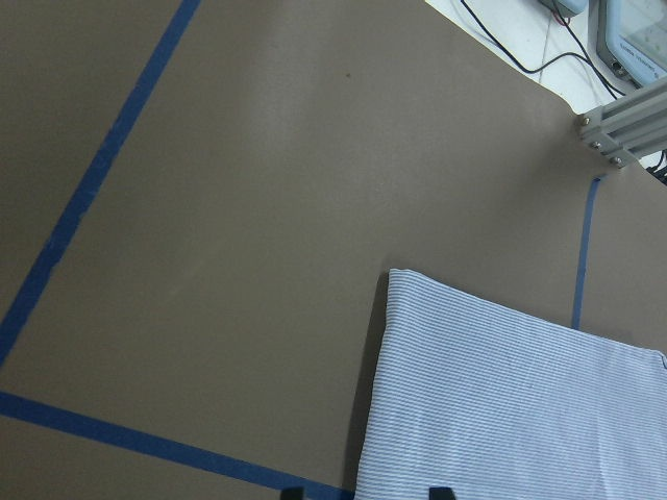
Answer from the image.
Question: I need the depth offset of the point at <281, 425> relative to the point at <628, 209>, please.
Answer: -8.5 inches

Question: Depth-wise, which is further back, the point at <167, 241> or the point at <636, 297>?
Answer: the point at <636, 297>

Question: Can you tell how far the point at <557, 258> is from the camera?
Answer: 17.3 inches

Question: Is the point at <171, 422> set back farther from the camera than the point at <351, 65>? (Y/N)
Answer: N

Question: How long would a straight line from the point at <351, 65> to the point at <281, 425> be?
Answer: 10.5 inches

